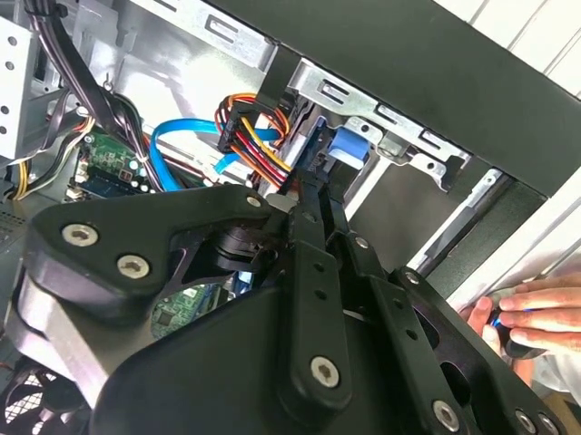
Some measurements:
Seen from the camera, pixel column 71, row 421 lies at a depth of 33 cm.
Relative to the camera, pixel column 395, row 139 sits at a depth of 16 cm.
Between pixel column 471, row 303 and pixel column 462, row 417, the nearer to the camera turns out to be pixel column 462, row 417.
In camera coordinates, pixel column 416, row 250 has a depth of 19 cm.
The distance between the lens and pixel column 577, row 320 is 33 cm.
